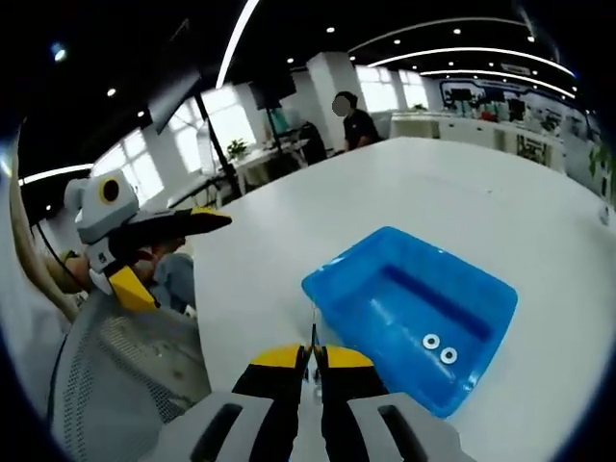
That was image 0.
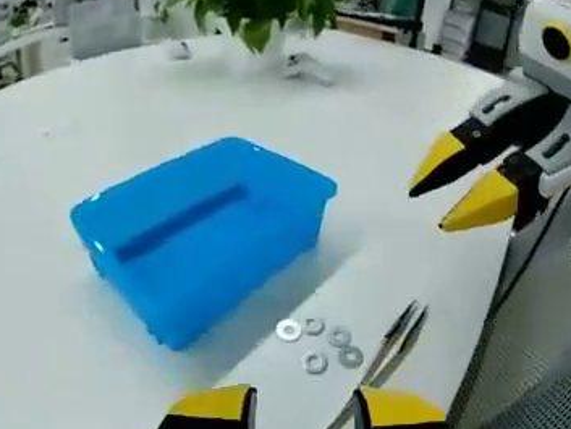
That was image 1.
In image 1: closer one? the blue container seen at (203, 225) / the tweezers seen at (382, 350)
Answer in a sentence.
In the comparison between the blue container seen at (203, 225) and the tweezers seen at (382, 350), the closer to the camera is the tweezers.

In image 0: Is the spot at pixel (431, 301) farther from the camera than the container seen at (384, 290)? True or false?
False

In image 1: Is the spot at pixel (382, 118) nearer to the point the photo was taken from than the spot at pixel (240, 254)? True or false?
False

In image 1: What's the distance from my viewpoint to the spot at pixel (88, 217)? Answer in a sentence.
The camera depth at the spot at pixel (88, 217) is 21.4 centimeters.

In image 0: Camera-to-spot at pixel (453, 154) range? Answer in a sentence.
From where the picture was taken, the spot at pixel (453, 154) is about 55.2 centimeters away.

